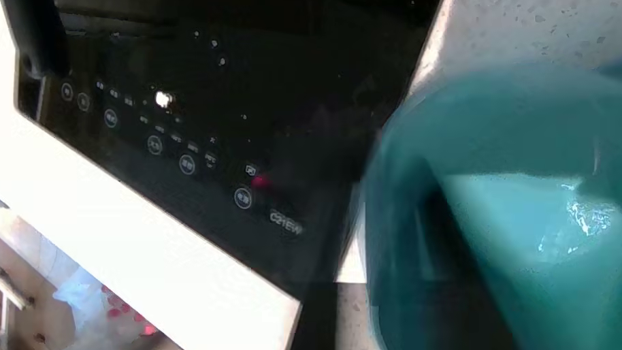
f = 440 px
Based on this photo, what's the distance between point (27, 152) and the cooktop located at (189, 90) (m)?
0.191 m
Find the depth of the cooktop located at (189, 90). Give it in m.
0.263 m
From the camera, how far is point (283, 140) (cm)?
23.4 cm
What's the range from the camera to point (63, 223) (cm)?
35.5 cm
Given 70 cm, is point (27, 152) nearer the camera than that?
yes
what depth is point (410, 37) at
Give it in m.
0.188 m
